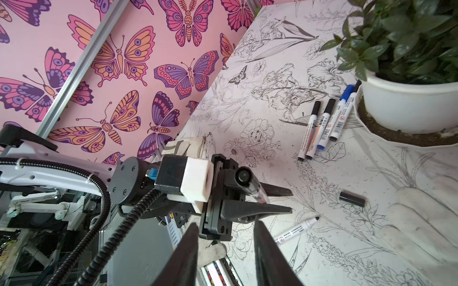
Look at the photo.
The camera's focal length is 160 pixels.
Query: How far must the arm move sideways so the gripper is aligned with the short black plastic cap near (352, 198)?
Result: 21.9 cm to the right or so.
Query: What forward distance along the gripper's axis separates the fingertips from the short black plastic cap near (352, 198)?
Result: 13.7 cm from the fingertips.
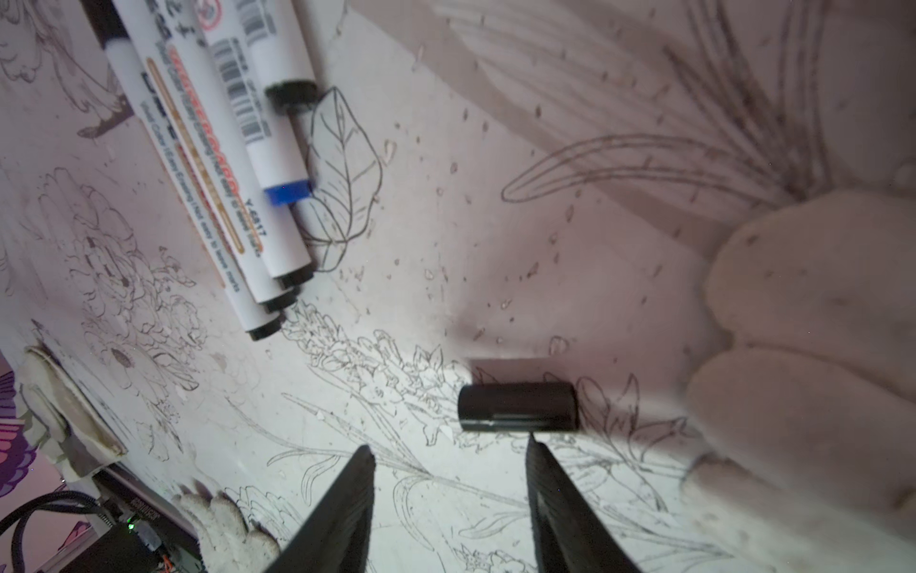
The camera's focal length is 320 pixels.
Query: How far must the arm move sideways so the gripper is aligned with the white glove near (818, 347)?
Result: 7.6 cm to the right or so.
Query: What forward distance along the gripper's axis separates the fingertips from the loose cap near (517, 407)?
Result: 0.7 cm from the fingertips.
